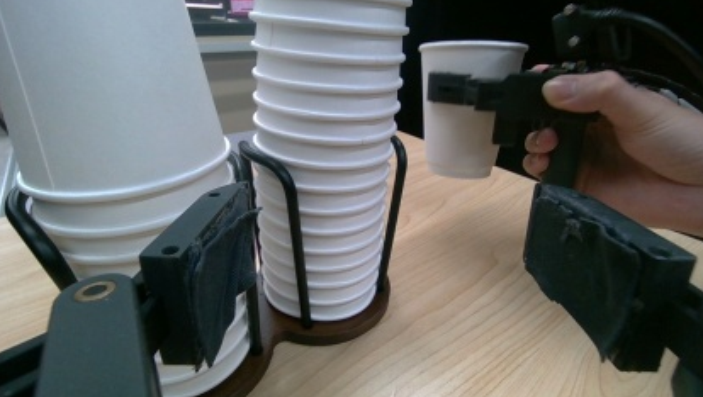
depth to pixel (44, 329) - 25.7 cm.
depth to pixel (348, 145) - 19.6 cm.
depth to pixel (94, 178) - 13.6 cm.
depth to pixel (664, 211) - 23.1 cm.
depth to pixel (651, 111) - 20.9 cm.
depth to pixel (155, 83) - 13.8 cm.
